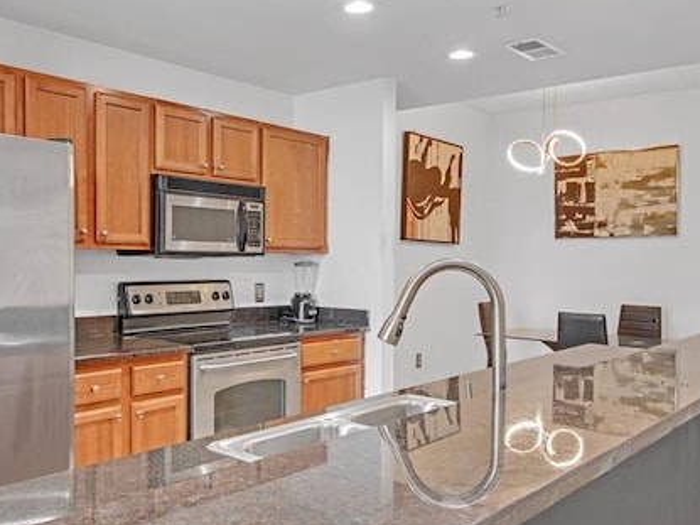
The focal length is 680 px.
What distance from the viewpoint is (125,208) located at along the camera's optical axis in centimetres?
337

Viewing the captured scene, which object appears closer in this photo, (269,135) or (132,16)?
(132,16)

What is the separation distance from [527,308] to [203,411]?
4.39 meters

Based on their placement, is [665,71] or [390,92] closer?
[390,92]

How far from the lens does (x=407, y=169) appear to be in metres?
5.78

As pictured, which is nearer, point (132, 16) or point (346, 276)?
point (132, 16)

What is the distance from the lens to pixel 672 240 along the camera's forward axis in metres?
6.17

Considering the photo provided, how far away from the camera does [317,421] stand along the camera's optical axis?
161cm

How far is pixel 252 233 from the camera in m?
4.03

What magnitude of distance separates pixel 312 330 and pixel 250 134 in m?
1.23

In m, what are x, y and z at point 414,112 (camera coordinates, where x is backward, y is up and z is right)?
(-5.91, 1.27, 0.53)

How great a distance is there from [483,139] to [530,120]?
0.47 m

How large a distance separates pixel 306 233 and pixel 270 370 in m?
1.09

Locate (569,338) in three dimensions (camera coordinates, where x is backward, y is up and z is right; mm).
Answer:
(-5069, -546, 1558)

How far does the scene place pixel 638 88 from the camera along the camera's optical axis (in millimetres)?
6016

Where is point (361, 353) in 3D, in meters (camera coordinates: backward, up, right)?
(-4.38, -0.58, 0.07)

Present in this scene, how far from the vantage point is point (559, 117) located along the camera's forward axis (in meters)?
6.73

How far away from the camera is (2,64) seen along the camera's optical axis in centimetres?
295

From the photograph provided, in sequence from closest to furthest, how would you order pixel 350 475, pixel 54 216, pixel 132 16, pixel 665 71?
1. pixel 350 475
2. pixel 54 216
3. pixel 132 16
4. pixel 665 71

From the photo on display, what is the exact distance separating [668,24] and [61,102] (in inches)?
114

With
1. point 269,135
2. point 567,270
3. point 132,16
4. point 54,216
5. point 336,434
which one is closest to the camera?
point 336,434

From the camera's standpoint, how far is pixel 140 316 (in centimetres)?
369

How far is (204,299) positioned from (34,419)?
171 centimetres
